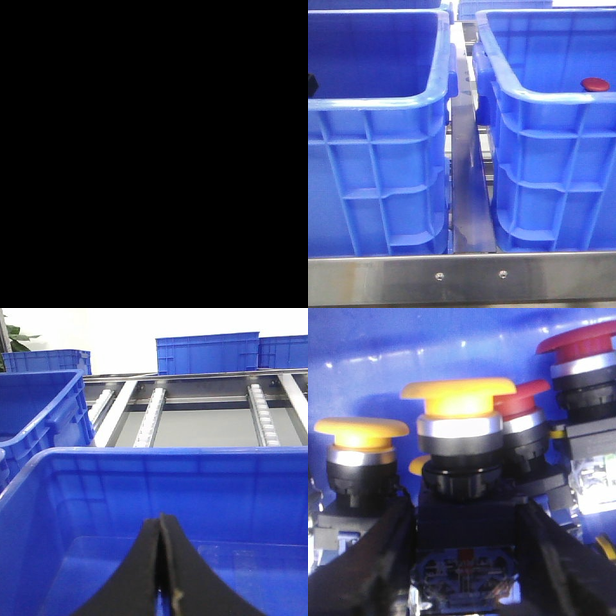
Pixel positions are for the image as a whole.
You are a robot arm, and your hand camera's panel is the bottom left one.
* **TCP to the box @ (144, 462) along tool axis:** 26.4 centimeters
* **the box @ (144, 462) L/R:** left
